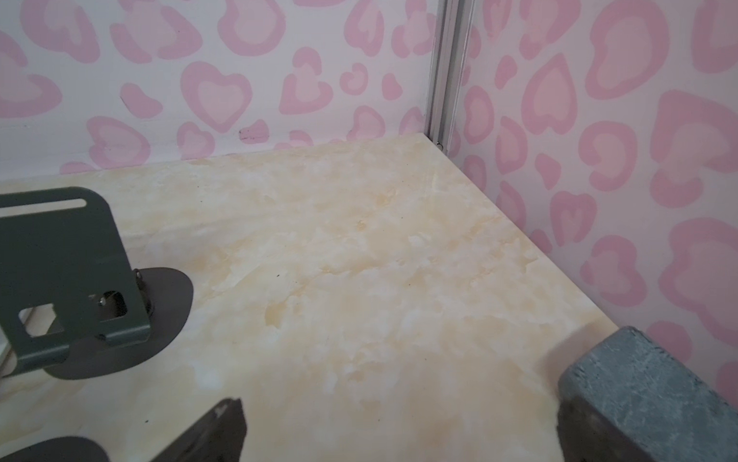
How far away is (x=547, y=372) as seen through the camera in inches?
8.16

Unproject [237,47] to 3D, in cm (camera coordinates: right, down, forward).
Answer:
(-14.6, -19.3, 38.1)

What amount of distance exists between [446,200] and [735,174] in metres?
0.224

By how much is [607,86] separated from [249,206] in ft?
1.129

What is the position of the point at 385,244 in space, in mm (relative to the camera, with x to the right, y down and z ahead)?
(17, 11, 300)

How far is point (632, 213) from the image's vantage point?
10.16 inches

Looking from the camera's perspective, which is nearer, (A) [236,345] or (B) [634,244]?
(A) [236,345]

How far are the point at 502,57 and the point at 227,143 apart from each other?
35.5 centimetres

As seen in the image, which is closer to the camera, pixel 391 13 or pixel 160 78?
pixel 160 78

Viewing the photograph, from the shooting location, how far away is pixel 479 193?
36.4 centimetres

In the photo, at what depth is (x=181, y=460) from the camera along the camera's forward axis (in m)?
0.074

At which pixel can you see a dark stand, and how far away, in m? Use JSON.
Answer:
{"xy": [49, 276], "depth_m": 0.184}

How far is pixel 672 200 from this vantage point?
0.749ft

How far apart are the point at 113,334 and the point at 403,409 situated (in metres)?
0.172

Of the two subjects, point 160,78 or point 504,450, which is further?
point 160,78

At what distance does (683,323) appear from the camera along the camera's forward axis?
0.236 meters

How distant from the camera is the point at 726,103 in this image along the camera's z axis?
190 mm

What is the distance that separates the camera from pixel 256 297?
254mm
